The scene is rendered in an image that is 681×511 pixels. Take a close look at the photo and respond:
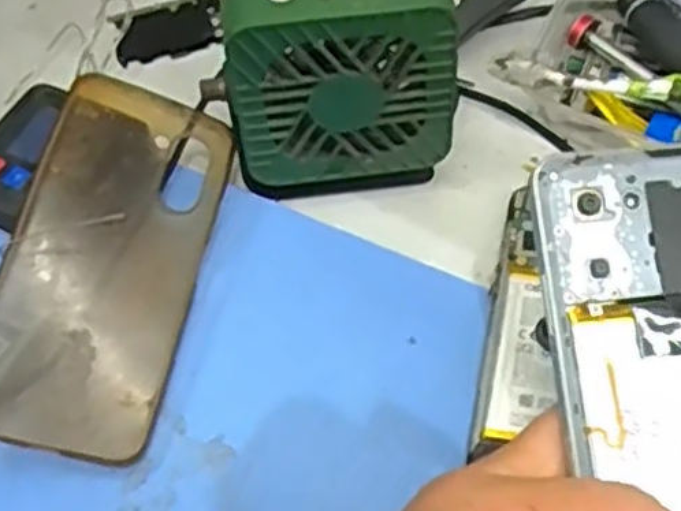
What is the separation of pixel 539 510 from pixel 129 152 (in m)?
0.256

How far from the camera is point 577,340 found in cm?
27.1

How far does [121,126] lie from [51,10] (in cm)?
15.2

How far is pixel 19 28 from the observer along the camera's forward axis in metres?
0.522

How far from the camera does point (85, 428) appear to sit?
1.230 feet

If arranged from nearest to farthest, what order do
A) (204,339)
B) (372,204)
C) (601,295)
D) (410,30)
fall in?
(601,295)
(410,30)
(204,339)
(372,204)

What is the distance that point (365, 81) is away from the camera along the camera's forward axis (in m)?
0.379

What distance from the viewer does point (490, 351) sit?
38.1cm

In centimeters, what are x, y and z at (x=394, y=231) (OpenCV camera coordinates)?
(2.6, -1.1, 43.0)

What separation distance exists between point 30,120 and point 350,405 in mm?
203

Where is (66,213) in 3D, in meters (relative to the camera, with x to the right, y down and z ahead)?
(-0.120, -0.018, 0.400)

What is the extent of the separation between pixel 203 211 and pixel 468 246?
0.414 feet

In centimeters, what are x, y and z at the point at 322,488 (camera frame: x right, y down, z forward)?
(-0.7, 9.5, 36.2)

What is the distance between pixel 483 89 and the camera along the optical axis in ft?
1.563

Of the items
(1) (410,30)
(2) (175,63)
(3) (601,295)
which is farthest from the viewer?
(2) (175,63)

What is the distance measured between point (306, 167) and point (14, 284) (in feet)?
0.450

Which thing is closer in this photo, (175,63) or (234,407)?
(234,407)

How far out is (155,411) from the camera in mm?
380

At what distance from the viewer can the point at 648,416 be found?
0.267m

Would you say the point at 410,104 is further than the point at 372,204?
No

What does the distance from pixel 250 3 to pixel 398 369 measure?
16.4 cm

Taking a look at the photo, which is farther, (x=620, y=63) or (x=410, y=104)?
(x=620, y=63)

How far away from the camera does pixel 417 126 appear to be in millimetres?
406
